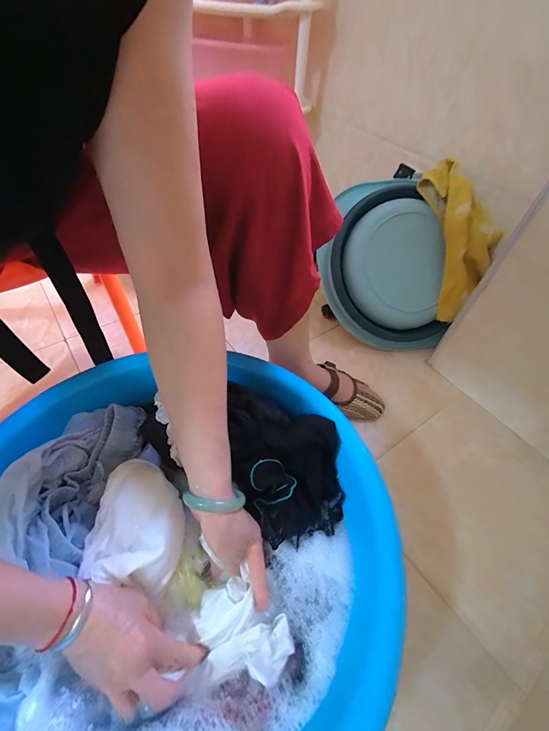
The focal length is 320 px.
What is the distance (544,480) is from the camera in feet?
1.933

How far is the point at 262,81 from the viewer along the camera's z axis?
272mm

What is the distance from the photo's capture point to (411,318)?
28.16 inches

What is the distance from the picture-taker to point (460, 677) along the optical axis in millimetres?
407

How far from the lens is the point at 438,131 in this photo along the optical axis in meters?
0.765

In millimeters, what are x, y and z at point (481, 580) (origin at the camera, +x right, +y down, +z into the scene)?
(307, 319, 477)

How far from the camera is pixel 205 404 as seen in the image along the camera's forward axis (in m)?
0.323

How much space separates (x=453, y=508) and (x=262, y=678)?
397 millimetres

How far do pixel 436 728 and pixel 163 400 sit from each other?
50.4 cm

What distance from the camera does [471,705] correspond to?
393 millimetres

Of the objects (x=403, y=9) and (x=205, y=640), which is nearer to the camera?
(x=205, y=640)

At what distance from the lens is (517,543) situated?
1.700 ft

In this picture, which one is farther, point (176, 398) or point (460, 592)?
point (460, 592)

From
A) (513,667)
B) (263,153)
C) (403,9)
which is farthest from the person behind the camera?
(403,9)

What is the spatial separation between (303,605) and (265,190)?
44.3cm

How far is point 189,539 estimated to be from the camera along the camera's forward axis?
393 mm

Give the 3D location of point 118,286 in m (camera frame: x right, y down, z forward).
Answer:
(-0.287, -0.146, 0.594)

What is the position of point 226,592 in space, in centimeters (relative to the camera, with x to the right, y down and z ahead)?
(-5.6, 26.3, 37.2)

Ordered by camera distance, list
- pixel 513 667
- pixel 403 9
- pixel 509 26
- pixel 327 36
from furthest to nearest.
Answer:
pixel 327 36, pixel 403 9, pixel 509 26, pixel 513 667

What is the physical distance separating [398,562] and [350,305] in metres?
0.503

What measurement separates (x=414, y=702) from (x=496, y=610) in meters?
0.167

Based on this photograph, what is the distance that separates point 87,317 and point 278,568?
1.376ft

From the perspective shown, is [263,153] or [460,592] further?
[460,592]
